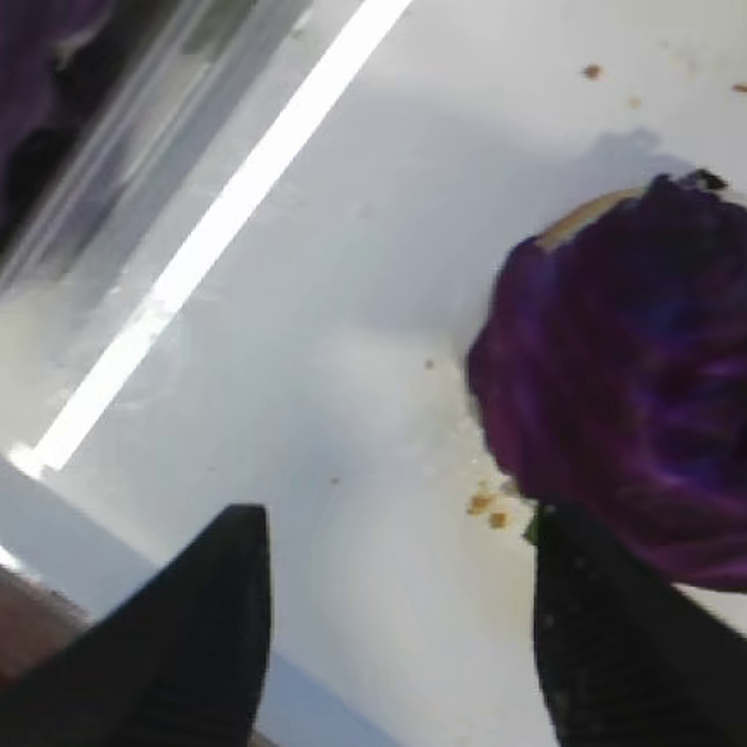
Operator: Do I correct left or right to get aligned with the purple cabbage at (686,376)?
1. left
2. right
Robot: 2
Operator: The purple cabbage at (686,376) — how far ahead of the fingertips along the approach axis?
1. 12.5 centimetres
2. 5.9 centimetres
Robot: 2
